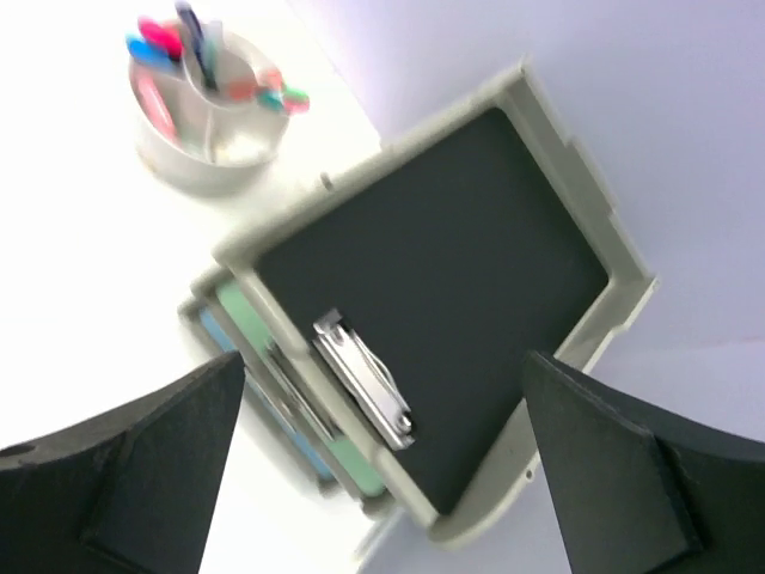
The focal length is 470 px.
### Determine the axial distance between the fingertips and the metal clip at column 360, row 370. Answer in m. A rough figure will do.
That'd be 0.09 m.

### Looking at the gripper, is the metal clip at column 360, row 370 off to its left or its right?
Left, judging by the image.

